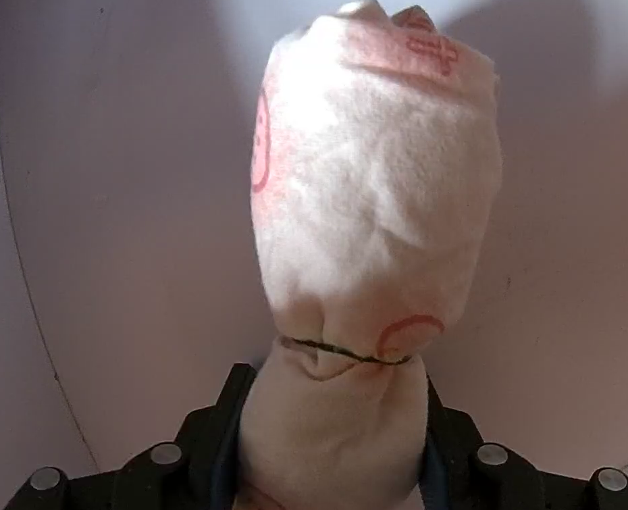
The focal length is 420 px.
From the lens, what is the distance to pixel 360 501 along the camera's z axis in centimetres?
7.7

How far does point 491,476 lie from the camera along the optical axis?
0.208 ft

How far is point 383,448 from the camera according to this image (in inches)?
3.01

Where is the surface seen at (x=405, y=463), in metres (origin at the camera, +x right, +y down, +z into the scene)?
(0.019, 0.043, 0.077)

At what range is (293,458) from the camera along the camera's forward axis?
0.076 m

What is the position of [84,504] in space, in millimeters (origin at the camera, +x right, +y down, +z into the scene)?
(-45, 49, 61)

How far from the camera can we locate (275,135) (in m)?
0.073

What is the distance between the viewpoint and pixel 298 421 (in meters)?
0.076

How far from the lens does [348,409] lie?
0.247 ft

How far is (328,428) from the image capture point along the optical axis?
7.5cm

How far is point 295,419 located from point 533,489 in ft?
0.154
